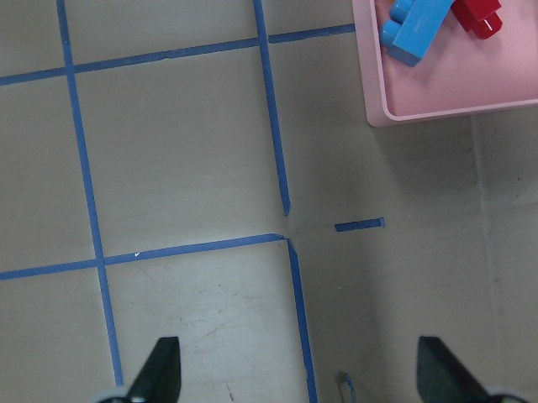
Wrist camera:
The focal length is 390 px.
Ignoring sideways offset, the red block is ahead of the fingertips along the tool axis by 0.304 m.
Centering the tool tip on the red block calls for a sideways translation of 0.215 m right.
